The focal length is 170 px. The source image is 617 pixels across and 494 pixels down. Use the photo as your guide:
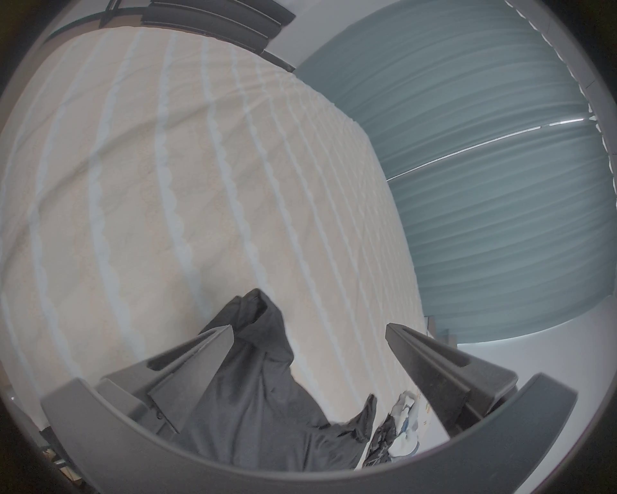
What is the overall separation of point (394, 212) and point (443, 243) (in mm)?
643

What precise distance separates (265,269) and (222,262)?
57 mm

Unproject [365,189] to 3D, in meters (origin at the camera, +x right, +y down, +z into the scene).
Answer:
(0.210, -0.211, 0.575)

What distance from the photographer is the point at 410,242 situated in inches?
50.26

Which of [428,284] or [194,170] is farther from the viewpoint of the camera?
[428,284]

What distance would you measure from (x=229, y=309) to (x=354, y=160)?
24.72 inches

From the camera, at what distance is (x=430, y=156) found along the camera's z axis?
3.230 ft

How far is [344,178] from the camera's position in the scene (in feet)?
1.498

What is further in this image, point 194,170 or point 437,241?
point 437,241

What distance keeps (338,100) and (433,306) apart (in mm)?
2132

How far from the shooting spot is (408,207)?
1.216m

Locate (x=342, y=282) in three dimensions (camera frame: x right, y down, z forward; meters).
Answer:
(0.068, 0.072, 0.326)

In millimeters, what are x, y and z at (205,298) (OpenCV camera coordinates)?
(-104, 52, 148)

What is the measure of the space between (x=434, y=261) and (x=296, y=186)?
1.417 meters

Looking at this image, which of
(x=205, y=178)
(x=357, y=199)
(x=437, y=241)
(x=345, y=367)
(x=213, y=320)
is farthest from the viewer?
(x=437, y=241)

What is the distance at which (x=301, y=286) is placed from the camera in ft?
0.811

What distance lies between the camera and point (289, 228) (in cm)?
25.5

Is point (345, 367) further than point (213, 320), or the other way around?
point (345, 367)

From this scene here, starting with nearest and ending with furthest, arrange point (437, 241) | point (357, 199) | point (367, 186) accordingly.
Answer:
point (357, 199), point (367, 186), point (437, 241)

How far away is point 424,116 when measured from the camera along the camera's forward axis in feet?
2.946

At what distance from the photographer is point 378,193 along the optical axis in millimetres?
709

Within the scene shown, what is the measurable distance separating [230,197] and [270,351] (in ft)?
0.635

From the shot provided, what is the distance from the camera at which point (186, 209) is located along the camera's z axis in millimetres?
151
